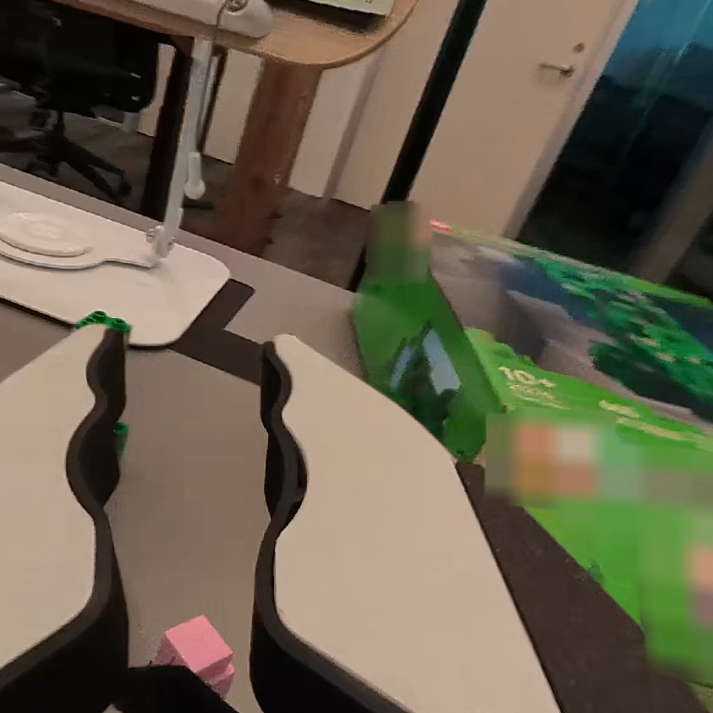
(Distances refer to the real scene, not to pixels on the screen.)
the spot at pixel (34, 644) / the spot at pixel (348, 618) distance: 33 mm.
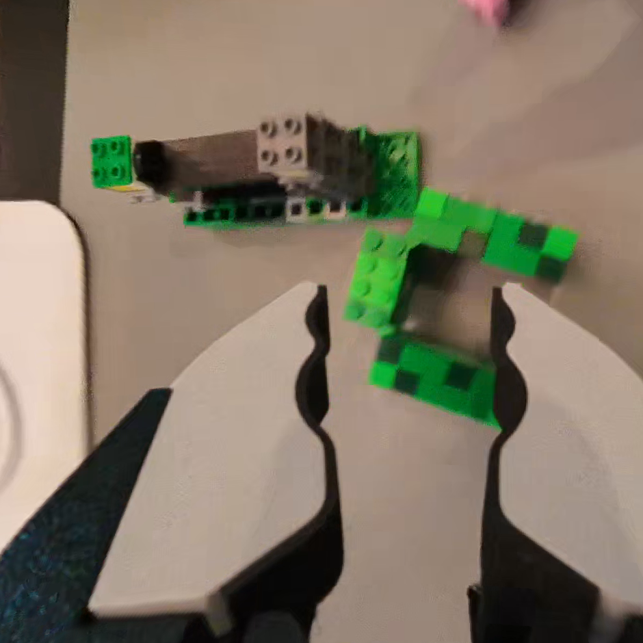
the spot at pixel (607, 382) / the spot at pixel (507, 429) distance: 21 mm.
